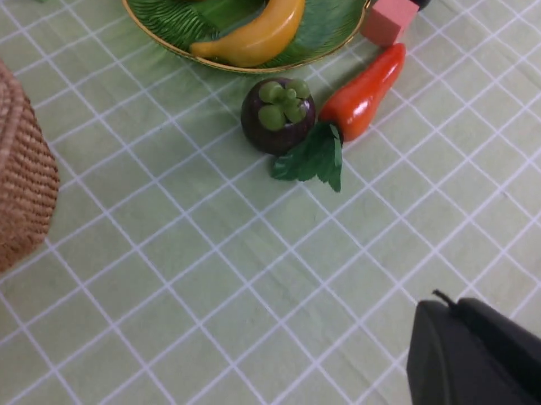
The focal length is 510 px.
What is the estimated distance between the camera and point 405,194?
1.545 feet

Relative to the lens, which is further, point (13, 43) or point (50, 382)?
point (13, 43)

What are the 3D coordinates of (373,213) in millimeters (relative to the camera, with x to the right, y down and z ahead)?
(92, 10, 456)

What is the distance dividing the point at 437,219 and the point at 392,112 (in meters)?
0.118

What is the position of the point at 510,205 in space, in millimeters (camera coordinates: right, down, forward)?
(223, 2, 485)

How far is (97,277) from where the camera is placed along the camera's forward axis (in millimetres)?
387

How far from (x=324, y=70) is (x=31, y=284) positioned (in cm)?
33.9

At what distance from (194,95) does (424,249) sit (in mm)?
252

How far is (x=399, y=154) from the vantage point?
1.609ft

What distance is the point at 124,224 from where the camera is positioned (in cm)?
41.0

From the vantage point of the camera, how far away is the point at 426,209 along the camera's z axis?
1.535ft

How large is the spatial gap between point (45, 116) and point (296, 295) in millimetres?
268

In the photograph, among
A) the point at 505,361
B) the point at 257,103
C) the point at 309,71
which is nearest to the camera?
the point at 505,361

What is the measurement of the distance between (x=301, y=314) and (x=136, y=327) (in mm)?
127

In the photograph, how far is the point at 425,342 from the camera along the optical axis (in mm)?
106

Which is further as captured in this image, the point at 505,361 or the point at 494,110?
the point at 494,110

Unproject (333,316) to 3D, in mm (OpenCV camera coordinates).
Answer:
(50, 91, 405)

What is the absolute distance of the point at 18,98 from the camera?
302 mm

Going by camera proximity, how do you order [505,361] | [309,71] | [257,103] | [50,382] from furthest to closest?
1. [309,71]
2. [257,103]
3. [50,382]
4. [505,361]

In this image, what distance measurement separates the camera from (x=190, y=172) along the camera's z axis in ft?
1.454

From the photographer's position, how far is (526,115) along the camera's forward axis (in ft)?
1.772

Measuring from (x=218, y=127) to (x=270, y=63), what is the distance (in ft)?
0.254

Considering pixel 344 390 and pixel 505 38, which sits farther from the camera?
pixel 505 38
